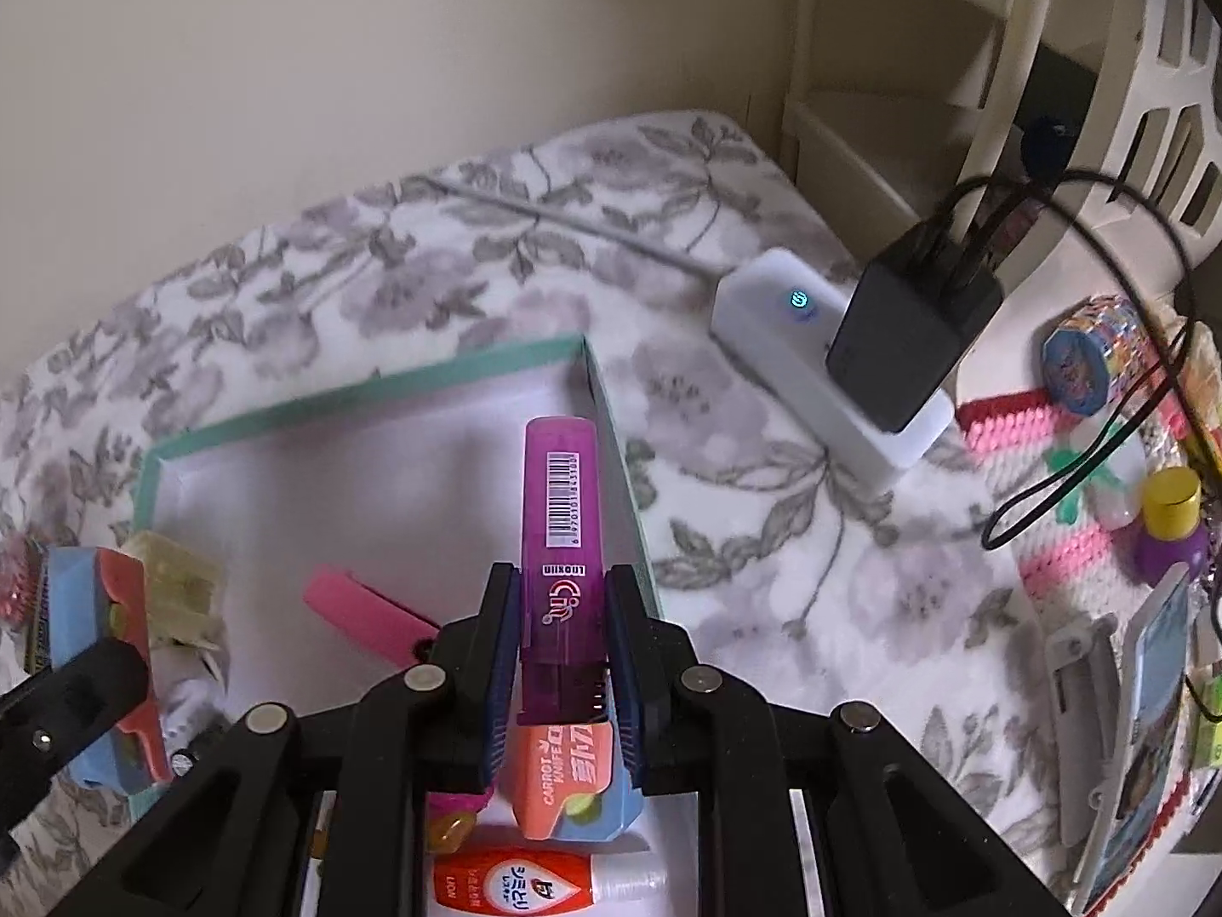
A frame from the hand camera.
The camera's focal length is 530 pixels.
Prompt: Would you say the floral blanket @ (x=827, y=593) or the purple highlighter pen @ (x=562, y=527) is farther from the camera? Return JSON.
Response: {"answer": "floral blanket"}

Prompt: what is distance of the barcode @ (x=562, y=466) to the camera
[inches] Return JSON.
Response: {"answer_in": 5.4}

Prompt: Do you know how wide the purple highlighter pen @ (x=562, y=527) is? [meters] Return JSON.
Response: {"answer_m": 0.019}

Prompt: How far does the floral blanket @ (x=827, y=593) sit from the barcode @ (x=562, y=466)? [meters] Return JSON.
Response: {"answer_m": 0.121}

